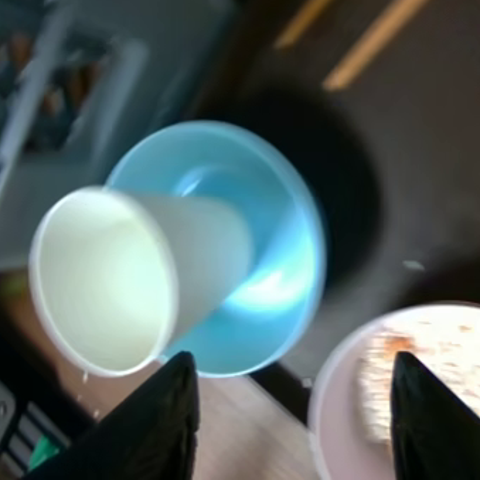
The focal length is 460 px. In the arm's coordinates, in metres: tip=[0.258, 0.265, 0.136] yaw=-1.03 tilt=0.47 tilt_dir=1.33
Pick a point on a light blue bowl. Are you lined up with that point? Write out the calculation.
Light blue bowl: at (203, 159)
Where the gripper would land: (389, 265)
Offset right in the image: about -0.092 m
Offset up in the image: about 0.053 m
Image right, in the arm's axes = (cos(yaw), sin(yaw)) = (cos(-1.03), sin(-1.03)) = (0.515, -0.857)
Image up, in the arm's axes = (-sin(yaw), cos(yaw)) = (0.857, 0.515)
Move = offset right * image right + offset up * image up = -0.092 * (0.515, -0.857) + 0.053 * (0.857, 0.515) = (-0.002, 0.106) m
Target = tip + move = (0.258, 0.265) + (-0.002, 0.106) = (0.256, 0.371) m
Length of the move = sqrt((-0.002)^2 + 0.106^2) = 0.106 m
Lined up (within 0.02 m)? 0.106 >= 0.02, so no
